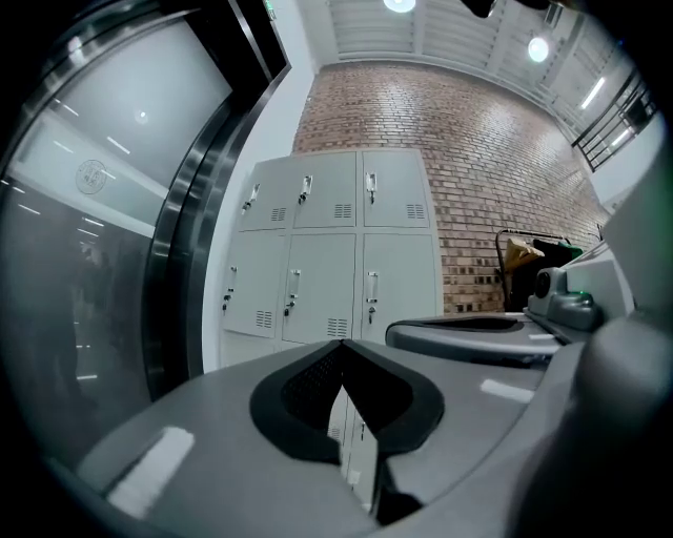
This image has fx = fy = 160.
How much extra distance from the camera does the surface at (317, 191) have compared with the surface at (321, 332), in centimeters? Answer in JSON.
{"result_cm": 12.2}
